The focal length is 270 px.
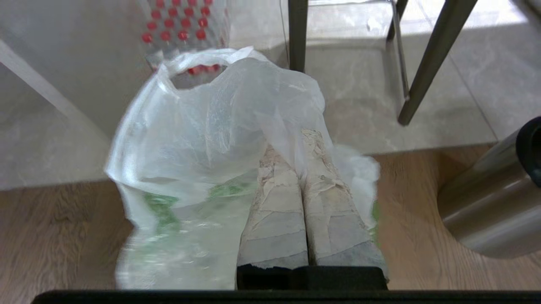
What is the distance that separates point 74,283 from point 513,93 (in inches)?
58.11

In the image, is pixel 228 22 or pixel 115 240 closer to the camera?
pixel 115 240

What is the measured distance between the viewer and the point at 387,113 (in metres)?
0.916

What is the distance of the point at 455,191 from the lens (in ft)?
2.285

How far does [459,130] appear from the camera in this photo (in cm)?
86.4

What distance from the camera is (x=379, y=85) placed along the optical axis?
3.211 ft

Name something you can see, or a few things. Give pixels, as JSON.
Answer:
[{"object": "trash bag", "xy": [198, 139]}]

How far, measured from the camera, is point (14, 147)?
3.151ft

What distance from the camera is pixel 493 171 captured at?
0.584m

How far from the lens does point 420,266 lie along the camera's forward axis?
68.0cm

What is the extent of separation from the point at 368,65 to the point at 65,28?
36.73 inches

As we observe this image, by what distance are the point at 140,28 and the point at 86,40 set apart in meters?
0.330

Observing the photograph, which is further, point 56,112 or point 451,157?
point 56,112

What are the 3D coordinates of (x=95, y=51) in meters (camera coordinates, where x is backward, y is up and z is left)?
(-0.682, 0.258, 0.444)

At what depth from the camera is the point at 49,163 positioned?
0.917m

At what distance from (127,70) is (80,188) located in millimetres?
400

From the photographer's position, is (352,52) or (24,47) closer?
(24,47)

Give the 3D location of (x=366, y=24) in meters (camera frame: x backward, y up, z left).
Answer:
(-1.149, 0.550, -0.402)
